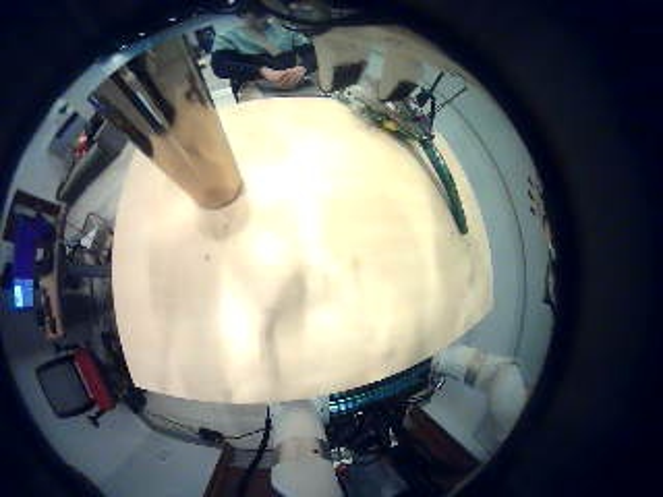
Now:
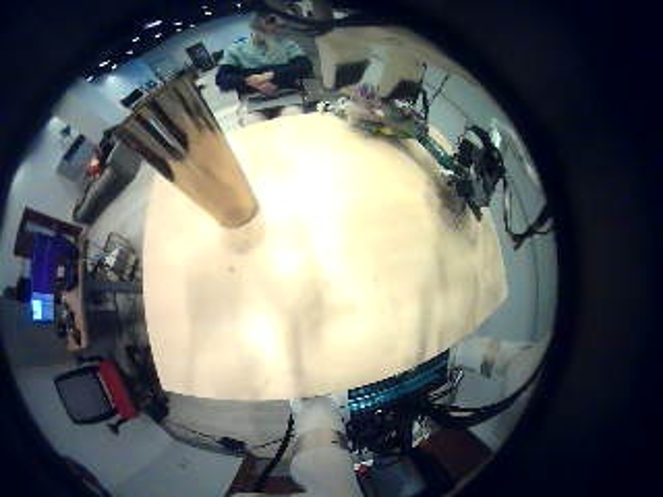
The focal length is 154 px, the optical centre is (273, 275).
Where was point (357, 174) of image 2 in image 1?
[354, 166]
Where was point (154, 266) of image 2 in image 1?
[124, 249]
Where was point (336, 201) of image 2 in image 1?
[330, 191]
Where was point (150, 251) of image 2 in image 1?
[120, 233]
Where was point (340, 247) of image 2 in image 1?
[330, 240]
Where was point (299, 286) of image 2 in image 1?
[281, 280]
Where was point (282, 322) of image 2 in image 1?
[261, 318]
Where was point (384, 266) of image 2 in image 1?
[375, 265]
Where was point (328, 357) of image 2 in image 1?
[308, 358]
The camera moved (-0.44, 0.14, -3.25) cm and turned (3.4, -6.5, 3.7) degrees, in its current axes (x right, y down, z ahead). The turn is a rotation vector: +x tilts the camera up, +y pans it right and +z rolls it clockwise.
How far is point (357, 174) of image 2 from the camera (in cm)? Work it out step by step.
Match in image 1: (354, 166)
Lens distortion: too large to triangulate
Depth ≈ 29.9 cm
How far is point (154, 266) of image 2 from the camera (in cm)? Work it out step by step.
Match in image 1: (124, 249)
Lens distortion: too large to triangulate
Depth ≈ 36.0 cm
